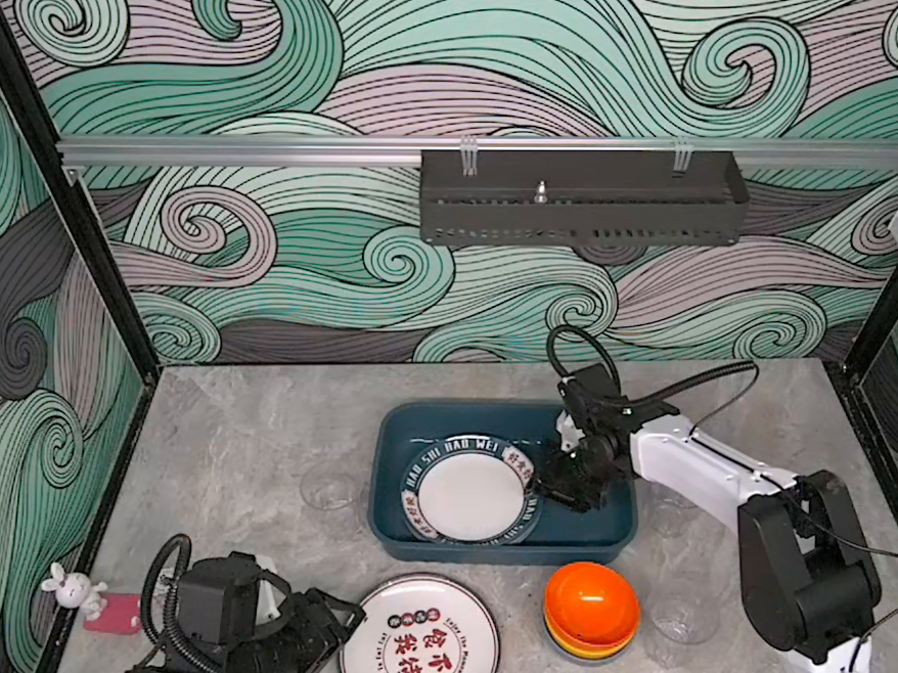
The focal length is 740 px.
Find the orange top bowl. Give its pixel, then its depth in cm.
(589, 604), 91.7 cm
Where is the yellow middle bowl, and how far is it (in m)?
(570, 647), 0.867 m
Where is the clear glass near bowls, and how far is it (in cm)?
(682, 622), 93.9 cm
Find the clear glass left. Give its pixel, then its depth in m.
(325, 485), 1.048 m
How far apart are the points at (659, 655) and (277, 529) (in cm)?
53.3
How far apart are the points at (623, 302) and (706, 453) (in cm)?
56.7
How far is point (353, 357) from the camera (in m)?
1.267
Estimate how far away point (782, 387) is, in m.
1.239
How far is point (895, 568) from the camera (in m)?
1.001
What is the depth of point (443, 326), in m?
1.229
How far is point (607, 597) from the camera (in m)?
0.899
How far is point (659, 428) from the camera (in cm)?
75.3
